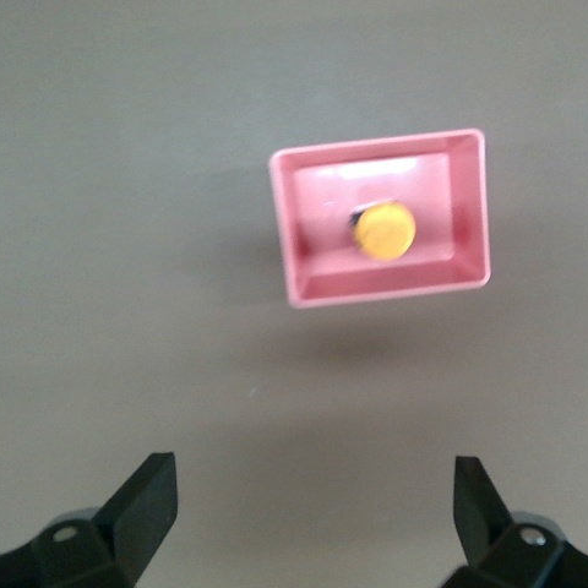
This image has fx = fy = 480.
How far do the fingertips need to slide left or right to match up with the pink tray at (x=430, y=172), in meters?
0.079 meters right
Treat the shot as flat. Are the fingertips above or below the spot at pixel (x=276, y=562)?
above
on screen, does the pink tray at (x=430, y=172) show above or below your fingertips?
above
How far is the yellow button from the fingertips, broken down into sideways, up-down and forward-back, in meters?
0.035 meters right, then 0.086 meters up, then 0.167 meters forward
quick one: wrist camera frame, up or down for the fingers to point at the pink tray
up
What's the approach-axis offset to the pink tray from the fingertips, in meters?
0.243 meters
